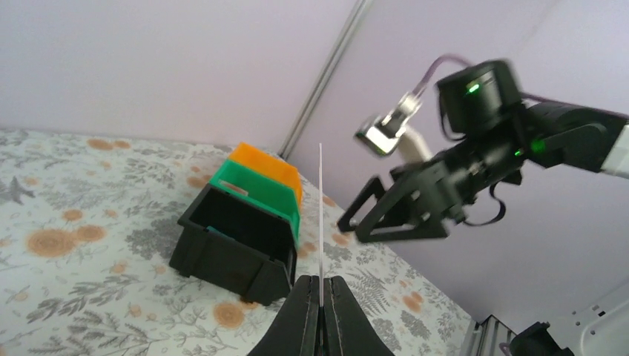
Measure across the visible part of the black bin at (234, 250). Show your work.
Physical size ≈ 12.8 cm
Opposite edges: (220, 286), (256, 206)
Size in pixels = √((256 - 220)² + (286 - 206)²) = 88 px
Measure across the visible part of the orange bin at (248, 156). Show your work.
Physical size ≈ 17.2 cm
Opposite edges: (237, 146), (301, 189)
Size in pixels = √((301 - 237)² + (189 - 146)²) = 77 px
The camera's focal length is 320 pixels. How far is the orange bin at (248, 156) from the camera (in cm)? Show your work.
Depth = focal length × physical size / size in pixels = 320 × 17.2 / 77 = 71.5 cm
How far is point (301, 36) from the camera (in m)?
0.819
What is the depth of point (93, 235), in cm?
40.3
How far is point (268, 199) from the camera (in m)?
0.622
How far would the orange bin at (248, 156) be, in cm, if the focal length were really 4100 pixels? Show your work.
Depth = focal length × physical size / size in pixels = 4100 × 17.2 / 77 = 915.8 cm
